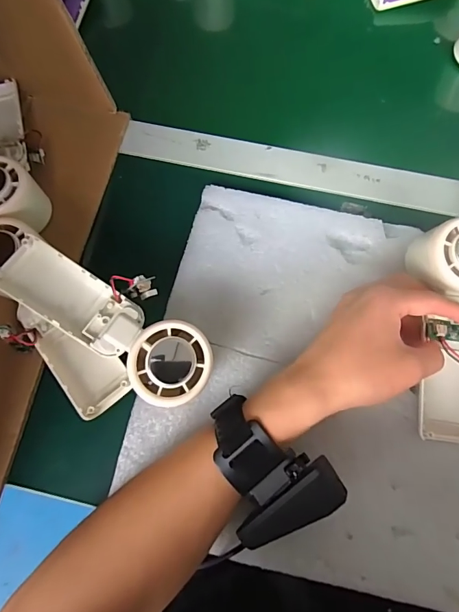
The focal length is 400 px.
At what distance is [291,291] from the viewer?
0.34m

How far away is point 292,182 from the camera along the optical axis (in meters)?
0.38

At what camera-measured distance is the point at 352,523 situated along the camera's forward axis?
0.979ft

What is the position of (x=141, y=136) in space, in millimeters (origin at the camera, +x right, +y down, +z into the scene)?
(-91, -177, 402)

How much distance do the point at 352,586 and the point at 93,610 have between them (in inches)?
6.56

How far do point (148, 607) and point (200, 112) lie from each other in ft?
1.83

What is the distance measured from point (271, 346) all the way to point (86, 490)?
0.17 m

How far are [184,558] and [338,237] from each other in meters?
0.26

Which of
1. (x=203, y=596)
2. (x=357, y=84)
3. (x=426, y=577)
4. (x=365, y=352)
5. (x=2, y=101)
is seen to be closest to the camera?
(x=365, y=352)

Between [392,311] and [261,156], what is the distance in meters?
0.21

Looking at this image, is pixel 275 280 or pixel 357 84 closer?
pixel 275 280

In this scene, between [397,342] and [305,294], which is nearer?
[397,342]

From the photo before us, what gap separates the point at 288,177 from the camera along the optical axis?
14.83 inches

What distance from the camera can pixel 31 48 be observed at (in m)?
0.33

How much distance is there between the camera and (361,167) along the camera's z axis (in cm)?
37.8

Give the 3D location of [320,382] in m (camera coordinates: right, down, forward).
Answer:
(0.057, 0.046, 0.254)

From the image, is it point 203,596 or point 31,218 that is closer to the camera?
point 31,218

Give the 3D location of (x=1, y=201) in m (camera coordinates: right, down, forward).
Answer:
(-0.180, -0.084, 0.318)

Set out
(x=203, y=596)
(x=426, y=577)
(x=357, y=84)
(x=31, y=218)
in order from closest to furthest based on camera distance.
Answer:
1. (x=426, y=577)
2. (x=31, y=218)
3. (x=203, y=596)
4. (x=357, y=84)

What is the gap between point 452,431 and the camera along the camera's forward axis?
30.8 centimetres

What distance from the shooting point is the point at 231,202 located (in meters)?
0.36

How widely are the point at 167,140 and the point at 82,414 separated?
0.878 ft

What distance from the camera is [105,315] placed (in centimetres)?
30.1
